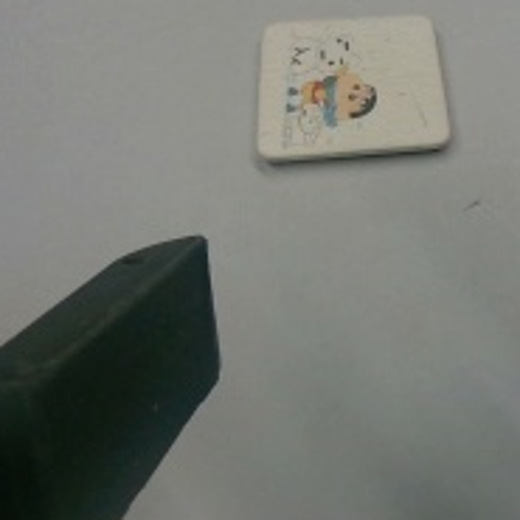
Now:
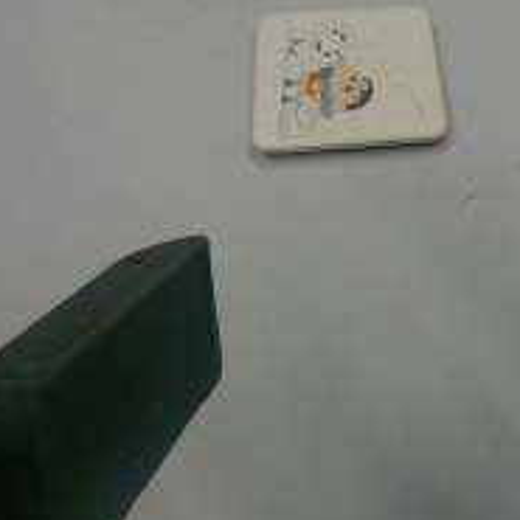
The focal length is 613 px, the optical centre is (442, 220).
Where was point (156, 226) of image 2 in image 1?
[160, 233]
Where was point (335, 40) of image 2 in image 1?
[339, 49]
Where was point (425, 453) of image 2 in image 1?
[427, 462]
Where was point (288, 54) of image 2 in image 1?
[292, 63]
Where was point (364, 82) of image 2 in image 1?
[367, 91]
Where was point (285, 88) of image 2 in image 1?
[289, 97]
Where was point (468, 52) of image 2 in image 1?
[471, 59]
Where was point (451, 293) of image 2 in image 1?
[453, 301]
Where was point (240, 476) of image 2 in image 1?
[242, 483]
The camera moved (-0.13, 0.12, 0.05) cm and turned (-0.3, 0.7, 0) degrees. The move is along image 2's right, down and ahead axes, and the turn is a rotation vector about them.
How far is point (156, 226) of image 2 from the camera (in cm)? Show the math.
Same point in image 1: (160, 233)
Lens distortion: small
Corrected for the turn = (160, 233) rotated by (0.3, -0.7, 0) degrees = (151, 230)
Shift in x = 151 - 156 = -5 px, too small to triangulate
Depth by eye ≈ 16.9 cm
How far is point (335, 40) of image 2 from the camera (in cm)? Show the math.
Same point in image 1: (339, 49)
Lens distortion: small
Corrected for the turn = (339, 49) rotated by (0.3, -0.7, 0) degrees = (331, 45)
Shift in y = 45 - 40 = 5 px, too small to triangulate
Depth by eye ≈ 20.1 cm
